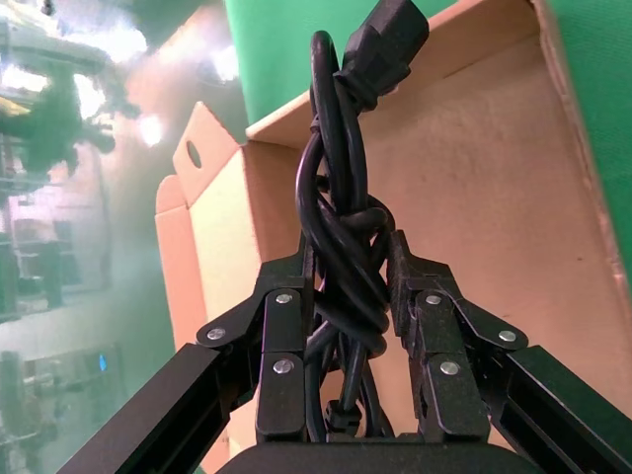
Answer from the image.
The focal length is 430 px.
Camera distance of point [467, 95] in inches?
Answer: 9.4 inches
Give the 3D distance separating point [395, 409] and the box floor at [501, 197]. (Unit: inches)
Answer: 6.2 inches
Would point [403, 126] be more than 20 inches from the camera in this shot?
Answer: No
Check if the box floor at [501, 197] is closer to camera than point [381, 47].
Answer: No
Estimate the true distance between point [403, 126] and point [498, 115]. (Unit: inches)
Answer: 2.3 inches
